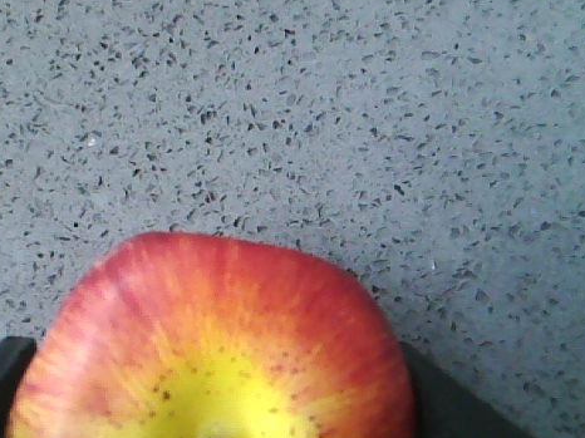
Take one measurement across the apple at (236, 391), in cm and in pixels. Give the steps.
Real size ~ 6.2 cm
Endpoints: (18, 391), (411, 391)
Size in the image = 411 - 18 = 393 px
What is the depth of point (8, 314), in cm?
15.7
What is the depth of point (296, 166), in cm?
16.5
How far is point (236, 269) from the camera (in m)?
0.094
